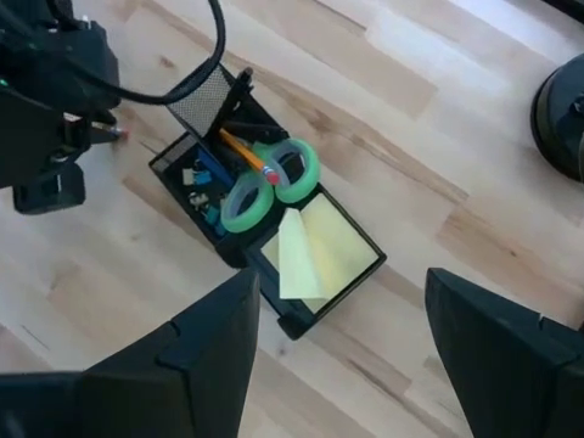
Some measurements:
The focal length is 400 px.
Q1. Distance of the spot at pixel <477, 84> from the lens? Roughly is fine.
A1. 15in.

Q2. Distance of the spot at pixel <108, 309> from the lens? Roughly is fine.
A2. 15in.

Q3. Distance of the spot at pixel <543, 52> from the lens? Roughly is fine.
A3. 15in.

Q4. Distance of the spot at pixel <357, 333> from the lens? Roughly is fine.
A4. 14in.

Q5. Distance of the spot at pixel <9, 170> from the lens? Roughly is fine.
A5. 9in.

